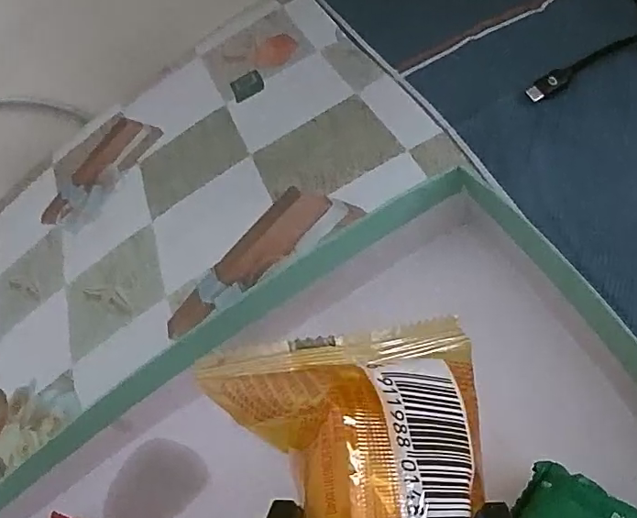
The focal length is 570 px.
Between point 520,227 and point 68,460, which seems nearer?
point 520,227

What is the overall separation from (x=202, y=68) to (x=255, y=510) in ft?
0.963

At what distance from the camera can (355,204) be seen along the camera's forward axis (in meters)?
0.252

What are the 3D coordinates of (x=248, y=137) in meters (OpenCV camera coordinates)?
(-0.040, -0.069, 0.313)

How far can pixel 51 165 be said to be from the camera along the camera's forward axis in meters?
0.391

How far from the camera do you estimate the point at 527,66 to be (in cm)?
26.8

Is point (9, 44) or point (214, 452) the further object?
point (9, 44)

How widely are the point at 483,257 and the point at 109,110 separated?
1.012 feet

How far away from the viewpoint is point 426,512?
101 mm

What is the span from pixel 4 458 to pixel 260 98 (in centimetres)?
25.2

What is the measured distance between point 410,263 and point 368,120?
9.5 centimetres

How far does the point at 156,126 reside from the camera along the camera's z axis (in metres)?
0.360

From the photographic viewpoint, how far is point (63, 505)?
0.734 feet

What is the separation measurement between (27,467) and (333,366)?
0.173m

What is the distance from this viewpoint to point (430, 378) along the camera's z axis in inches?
4.81

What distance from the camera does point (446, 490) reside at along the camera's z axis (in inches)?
4.12

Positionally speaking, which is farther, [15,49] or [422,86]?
[15,49]

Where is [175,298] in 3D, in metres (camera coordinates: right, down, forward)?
(-0.069, 0.017, 0.266)

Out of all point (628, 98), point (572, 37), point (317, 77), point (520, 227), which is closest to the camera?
point (520, 227)

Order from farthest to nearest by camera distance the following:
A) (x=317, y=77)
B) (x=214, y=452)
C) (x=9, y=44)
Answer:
(x=9, y=44)
(x=317, y=77)
(x=214, y=452)

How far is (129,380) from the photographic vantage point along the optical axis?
213mm

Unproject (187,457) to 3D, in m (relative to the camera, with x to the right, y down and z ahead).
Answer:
(-0.054, 0.078, 0.213)

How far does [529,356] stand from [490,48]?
18.3 centimetres
